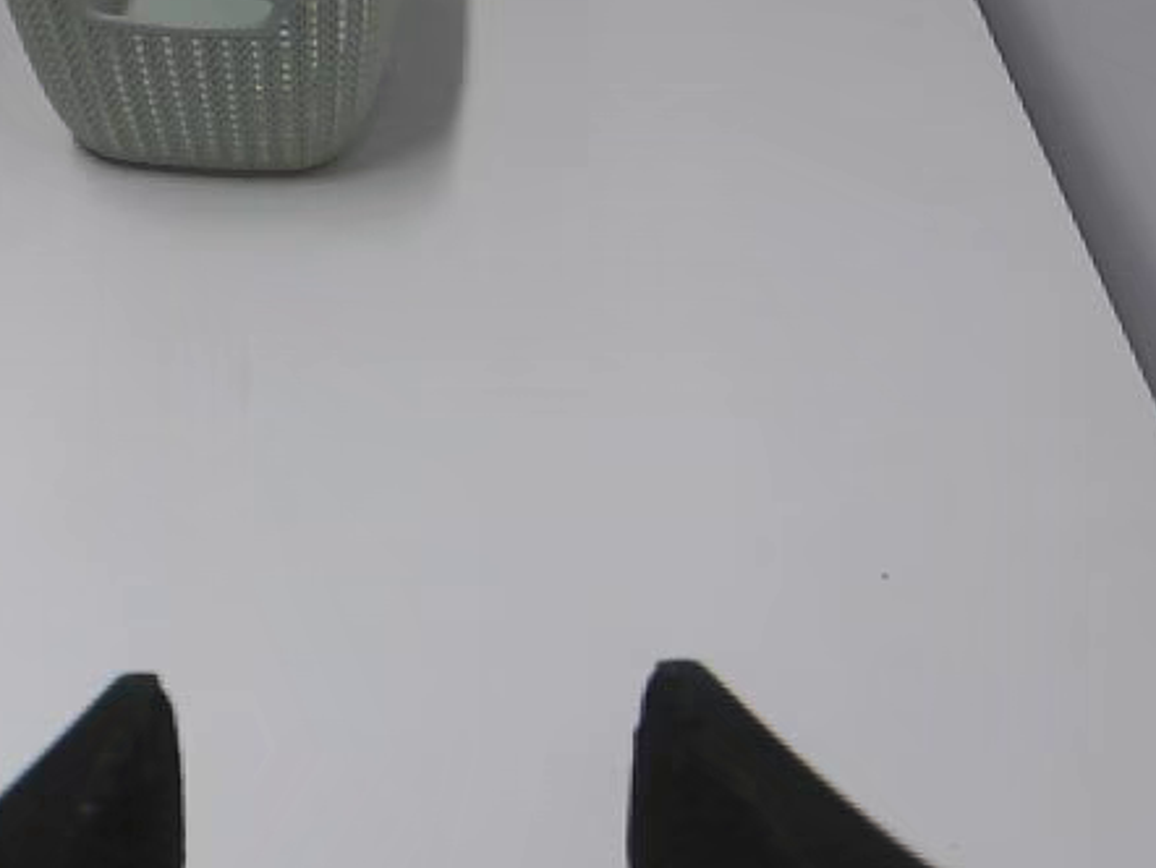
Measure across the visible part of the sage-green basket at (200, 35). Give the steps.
True size: about 13.4 cm
Edges: (24, 45), (385, 45)
Size in pixels = 385 - 24 = 361 px
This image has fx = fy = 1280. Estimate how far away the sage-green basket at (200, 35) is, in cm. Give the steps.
Depth = focal length * true size / size in pixels = 1280 * 13.4 / 361 = 47.5 cm
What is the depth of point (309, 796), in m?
0.35
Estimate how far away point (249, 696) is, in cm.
37.1
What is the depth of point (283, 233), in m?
0.49
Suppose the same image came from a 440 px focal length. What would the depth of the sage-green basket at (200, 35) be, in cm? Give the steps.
Depth = focal length * true size / size in pixels = 440 * 13.4 / 361 = 16.3 cm
